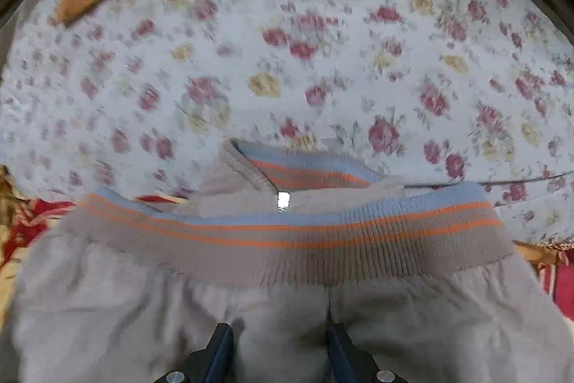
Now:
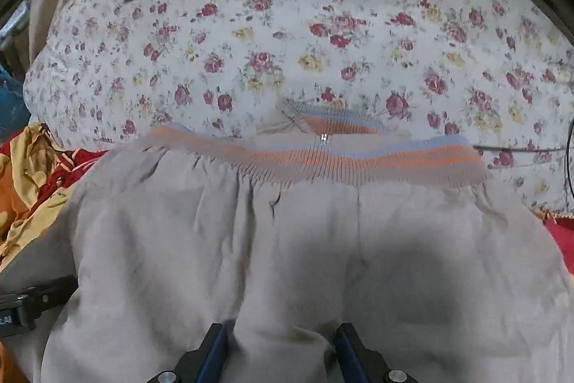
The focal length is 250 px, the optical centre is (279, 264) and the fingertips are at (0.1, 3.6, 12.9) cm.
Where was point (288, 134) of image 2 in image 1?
[238, 194]
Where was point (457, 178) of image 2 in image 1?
[465, 257]
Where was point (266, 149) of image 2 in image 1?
[210, 223]
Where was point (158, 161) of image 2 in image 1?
[80, 263]
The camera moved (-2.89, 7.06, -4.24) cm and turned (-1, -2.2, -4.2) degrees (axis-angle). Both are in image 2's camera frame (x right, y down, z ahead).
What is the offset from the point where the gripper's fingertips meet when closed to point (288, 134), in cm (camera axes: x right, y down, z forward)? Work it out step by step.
Match in image 1: (238, 194)
Lens distortion: too large to triangulate
Depth by eye ≈ 21.5 cm
Right of the camera ≈ 0.9 cm
Down from the camera ≈ -12.5 cm
Offset = (right, down, depth) - fingertips = (0.9, -12.5, 21.5) - (0.1, 3.6, 12.9) = (0.8, -16.1, 8.6) cm
If I closed now, would that point be between the fingertips? no
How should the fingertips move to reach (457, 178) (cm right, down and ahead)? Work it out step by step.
Match in image 1: (465, 257)
Lens distortion: too large to triangulate
Depth by eye ≈ 15.0 cm
Right of the camera ≈ 14.0 cm
Down from the camera ≈ -6.8 cm
Offset = (right, down, depth) - fingertips = (14.0, -6.8, 15.0) - (0.1, 3.6, 12.9) = (13.9, -10.4, 2.1) cm
If I closed now, would that point be between the fingertips? no
